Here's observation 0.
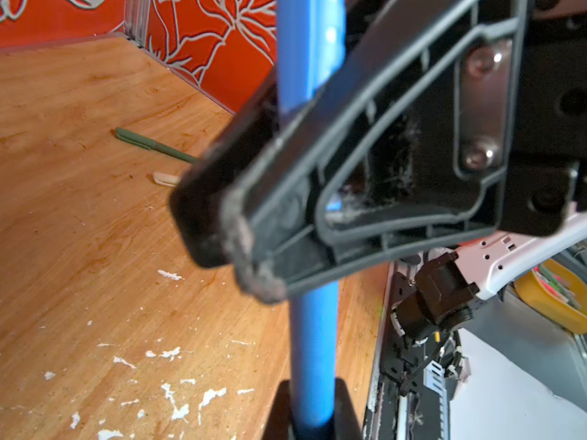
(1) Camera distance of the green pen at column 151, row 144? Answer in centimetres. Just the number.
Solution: 51.1
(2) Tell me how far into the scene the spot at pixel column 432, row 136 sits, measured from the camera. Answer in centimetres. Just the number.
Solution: 7.7
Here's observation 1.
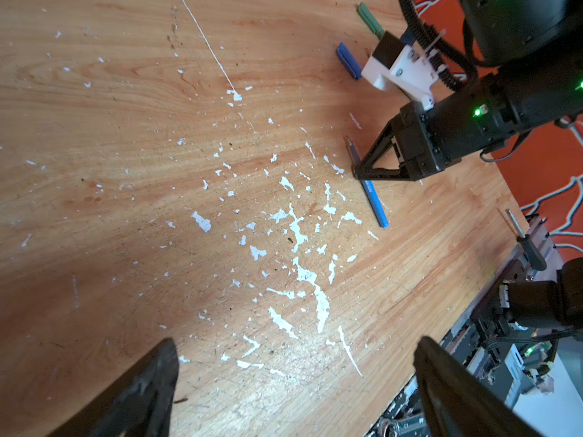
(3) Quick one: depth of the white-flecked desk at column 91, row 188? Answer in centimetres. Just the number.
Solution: 18.9
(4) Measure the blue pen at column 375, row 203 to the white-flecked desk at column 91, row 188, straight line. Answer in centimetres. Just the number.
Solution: 29.2
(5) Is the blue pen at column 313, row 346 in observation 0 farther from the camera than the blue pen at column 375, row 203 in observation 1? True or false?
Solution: False.
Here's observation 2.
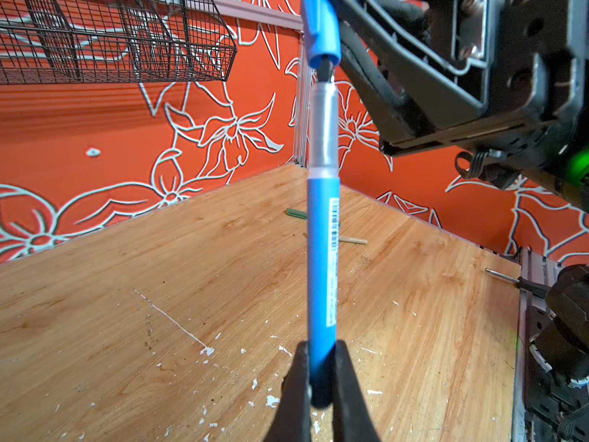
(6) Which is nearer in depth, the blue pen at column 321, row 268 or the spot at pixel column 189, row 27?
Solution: blue pen at column 321, row 268
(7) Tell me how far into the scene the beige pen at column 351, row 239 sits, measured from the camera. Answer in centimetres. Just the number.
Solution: 54.8
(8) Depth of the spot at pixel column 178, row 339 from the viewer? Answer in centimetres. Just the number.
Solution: 36.7
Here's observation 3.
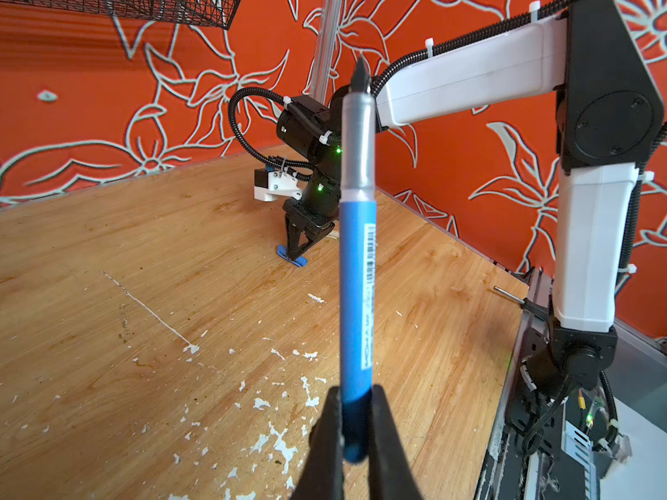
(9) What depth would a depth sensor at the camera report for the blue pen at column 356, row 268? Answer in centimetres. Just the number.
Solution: 8.1
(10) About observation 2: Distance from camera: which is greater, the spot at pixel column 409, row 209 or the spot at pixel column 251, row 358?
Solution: spot at pixel column 409, row 209
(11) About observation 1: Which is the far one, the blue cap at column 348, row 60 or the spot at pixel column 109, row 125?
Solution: blue cap at column 348, row 60
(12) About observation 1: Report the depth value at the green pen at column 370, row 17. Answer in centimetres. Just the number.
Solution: 43.6
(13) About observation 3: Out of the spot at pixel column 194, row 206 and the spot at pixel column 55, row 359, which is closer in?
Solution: spot at pixel column 55, row 359
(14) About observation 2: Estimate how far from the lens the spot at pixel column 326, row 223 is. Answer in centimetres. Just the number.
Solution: 8.1
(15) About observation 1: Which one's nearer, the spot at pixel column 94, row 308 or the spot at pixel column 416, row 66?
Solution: spot at pixel column 94, row 308
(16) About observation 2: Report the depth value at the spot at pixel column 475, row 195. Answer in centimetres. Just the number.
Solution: 59.5
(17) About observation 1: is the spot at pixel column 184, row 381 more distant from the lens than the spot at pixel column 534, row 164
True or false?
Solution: False.
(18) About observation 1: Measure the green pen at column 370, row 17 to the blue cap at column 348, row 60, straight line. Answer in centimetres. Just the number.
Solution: 14.7
